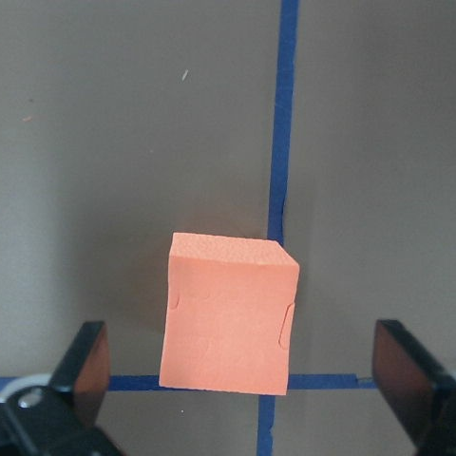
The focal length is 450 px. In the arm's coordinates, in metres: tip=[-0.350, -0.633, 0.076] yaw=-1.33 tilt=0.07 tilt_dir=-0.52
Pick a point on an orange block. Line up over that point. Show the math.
Orange block: at (232, 285)
Spot straight below the gripper: (231, 301)
Error right in the picture ≈ 0.000 m
Error up in the picture ≈ 0.007 m
Picture right, in the arm's axes = (cos(yaw), sin(yaw)) = (cos(-1.33), sin(-1.33)) = (0.238, -0.971)
Picture up, in the arm's axes = (-sin(yaw), cos(yaw)) = (0.971, 0.238)
Move = error right * picture right + error up * picture up = 0.000 * (0.238, -0.971) + 0.007 * (0.971, 0.238) = (0.007, 0.002) m
Target = tip + move = (-0.350, -0.633) + (0.007, 0.002) = (-0.343, -0.631) m
Length of the move = sqrt(0.007^2 + 0.002^2) = 0.007 m
Lined up to begin with (within 0.02 m)? 0.007 < 0.02, so yes
